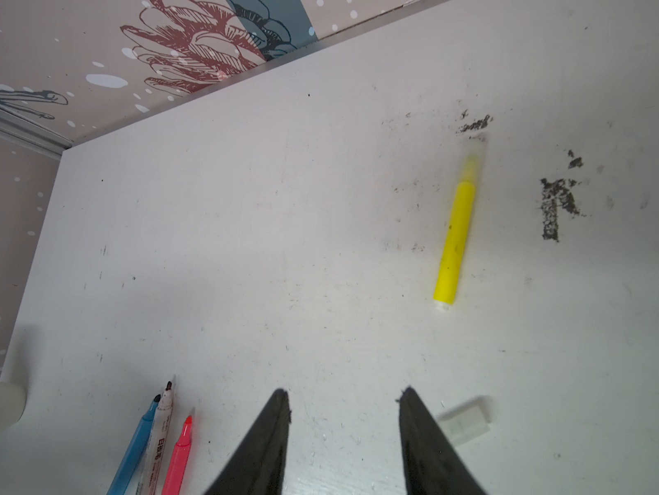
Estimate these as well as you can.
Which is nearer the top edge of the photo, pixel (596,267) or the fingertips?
pixel (596,267)
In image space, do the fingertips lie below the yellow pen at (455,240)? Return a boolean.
true
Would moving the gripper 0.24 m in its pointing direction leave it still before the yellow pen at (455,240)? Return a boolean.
false
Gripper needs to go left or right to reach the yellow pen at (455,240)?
right
